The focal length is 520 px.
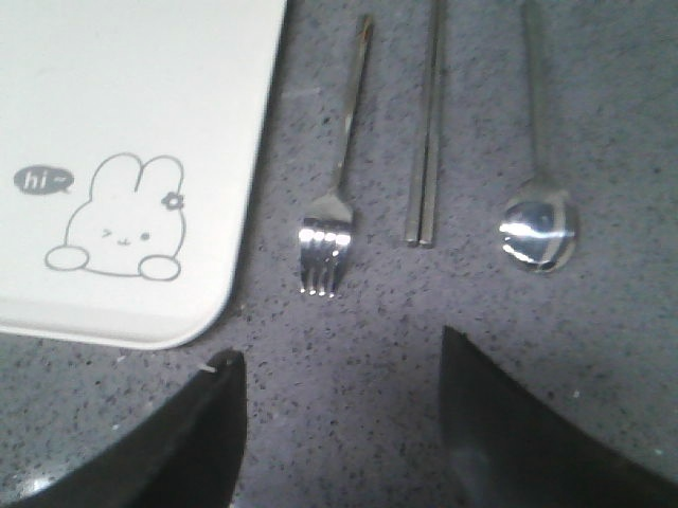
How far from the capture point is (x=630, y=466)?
0.069 metres

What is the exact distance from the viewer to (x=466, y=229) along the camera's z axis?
0.266 meters

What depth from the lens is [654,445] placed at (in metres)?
0.225

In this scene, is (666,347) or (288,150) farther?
(288,150)

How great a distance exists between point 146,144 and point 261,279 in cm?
10.2

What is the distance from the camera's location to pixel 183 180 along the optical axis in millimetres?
277

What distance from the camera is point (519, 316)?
248mm

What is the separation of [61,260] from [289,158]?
0.412ft

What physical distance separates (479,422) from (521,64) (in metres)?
0.267

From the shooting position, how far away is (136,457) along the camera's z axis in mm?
73

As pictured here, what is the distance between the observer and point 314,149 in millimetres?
286

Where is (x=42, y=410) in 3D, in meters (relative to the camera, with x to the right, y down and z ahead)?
(-0.131, 0.075, 0.235)

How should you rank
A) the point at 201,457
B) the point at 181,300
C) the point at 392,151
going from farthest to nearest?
the point at 392,151 > the point at 181,300 > the point at 201,457

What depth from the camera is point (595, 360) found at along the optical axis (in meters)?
0.239

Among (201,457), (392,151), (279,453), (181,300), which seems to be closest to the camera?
(201,457)

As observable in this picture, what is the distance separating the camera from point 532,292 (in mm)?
252

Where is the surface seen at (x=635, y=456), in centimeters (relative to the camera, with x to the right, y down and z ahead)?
(12.7, 9.1, 22.3)

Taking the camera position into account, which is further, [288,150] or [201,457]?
[288,150]

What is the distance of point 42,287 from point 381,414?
0.173 meters

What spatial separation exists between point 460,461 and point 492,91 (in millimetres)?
242

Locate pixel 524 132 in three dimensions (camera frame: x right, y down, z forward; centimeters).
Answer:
(10.4, -6.0, 28.7)

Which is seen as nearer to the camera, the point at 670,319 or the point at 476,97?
the point at 670,319

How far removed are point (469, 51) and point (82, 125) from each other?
0.226 meters
